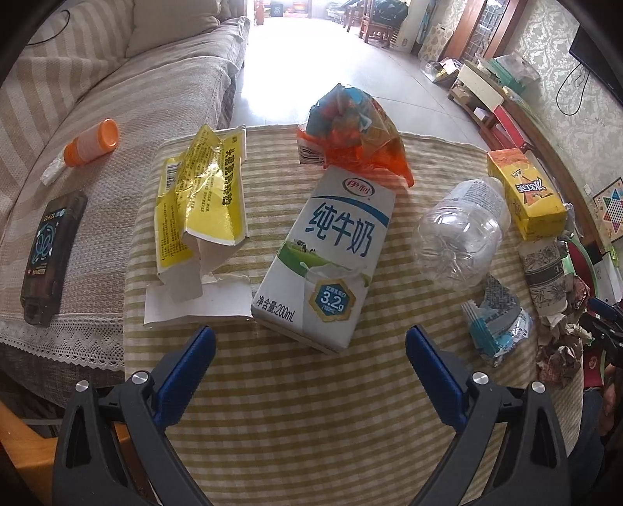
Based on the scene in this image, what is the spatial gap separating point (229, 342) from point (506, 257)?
0.275 m

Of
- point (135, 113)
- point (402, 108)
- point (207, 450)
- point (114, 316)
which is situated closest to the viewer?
point (207, 450)

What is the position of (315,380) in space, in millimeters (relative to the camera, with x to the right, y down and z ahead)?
(2, 73, 135)

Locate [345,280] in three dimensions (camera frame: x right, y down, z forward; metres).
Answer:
(0.017, 0.009, 0.123)

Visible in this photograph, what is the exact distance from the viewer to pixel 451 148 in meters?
0.254

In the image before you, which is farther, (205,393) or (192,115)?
(192,115)

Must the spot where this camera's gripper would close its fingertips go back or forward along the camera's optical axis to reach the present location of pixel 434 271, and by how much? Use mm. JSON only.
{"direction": "forward", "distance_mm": 26}

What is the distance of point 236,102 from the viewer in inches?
37.34

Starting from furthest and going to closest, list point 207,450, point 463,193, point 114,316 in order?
point 114,316 > point 463,193 > point 207,450

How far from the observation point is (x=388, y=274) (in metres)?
0.170

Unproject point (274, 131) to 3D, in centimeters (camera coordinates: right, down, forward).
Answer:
(-3.8, -13.4, 21.7)

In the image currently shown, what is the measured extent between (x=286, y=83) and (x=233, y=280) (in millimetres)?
1373

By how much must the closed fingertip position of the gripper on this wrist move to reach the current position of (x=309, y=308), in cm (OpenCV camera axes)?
(-0.1, -1.2, -1.6)

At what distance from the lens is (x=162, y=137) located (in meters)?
0.280

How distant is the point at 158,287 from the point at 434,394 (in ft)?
0.543

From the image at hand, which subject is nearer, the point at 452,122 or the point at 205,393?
the point at 205,393

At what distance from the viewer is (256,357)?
0.136 m

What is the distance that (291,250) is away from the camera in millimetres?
125

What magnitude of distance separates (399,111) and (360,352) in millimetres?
1387

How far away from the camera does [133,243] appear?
0.153m

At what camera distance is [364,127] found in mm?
122

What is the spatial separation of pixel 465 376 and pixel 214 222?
0.135m

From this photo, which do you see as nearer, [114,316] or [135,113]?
[114,316]

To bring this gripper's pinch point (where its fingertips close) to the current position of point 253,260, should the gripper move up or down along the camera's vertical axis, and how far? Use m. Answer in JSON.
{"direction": "up", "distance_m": 0.036}

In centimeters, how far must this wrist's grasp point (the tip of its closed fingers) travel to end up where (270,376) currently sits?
4.3

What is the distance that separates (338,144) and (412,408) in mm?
185

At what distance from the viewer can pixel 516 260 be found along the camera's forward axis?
0.649 ft
